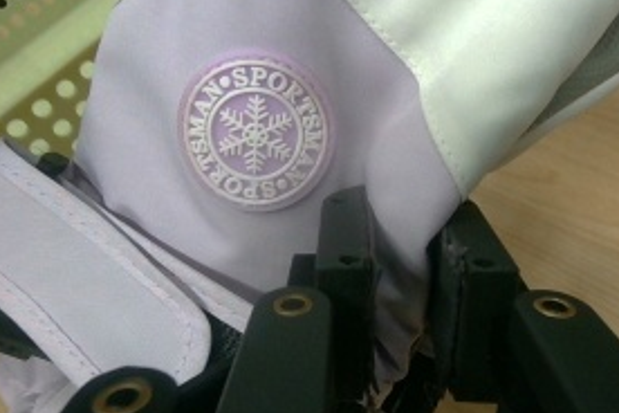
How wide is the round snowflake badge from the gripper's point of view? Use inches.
1.0 in.
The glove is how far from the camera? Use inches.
3.3 in.
